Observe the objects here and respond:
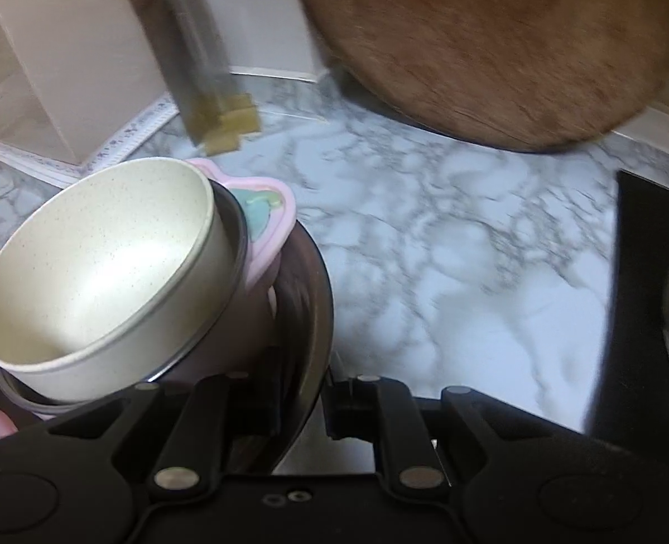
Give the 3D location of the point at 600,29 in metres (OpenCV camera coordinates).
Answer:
(0.234, -0.204, 0.257)

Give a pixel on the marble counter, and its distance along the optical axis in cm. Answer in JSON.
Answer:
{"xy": [449, 245], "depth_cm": 35.0}

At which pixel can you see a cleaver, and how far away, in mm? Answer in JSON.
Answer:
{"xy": [192, 49], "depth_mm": 419}

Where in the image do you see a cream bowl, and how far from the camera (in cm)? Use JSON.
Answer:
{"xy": [97, 284], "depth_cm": 16.0}

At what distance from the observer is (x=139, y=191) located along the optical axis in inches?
6.20

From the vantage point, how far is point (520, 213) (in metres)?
0.36

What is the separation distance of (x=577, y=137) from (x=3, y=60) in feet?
1.93

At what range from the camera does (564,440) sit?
6.5cm

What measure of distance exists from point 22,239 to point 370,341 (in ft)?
0.78

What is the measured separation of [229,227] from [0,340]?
3.81 inches

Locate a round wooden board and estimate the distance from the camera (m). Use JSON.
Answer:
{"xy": [489, 10], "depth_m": 0.297}

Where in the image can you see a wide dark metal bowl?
(316, 295)

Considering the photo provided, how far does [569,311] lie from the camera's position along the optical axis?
0.973 feet

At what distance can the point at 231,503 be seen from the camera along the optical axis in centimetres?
5.2

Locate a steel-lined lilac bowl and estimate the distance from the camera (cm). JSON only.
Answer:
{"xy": [248, 323], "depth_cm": 12.4}

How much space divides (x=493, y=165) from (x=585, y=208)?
10.9 cm

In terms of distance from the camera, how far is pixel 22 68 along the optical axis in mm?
268

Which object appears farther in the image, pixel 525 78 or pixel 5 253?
pixel 525 78

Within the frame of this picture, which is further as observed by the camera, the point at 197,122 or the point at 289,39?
the point at 197,122

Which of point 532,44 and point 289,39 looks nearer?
point 532,44

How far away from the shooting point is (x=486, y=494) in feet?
0.17

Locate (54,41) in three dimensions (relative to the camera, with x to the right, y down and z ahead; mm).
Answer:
(-262, -220, 283)

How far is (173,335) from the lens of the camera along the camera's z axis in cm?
10.5
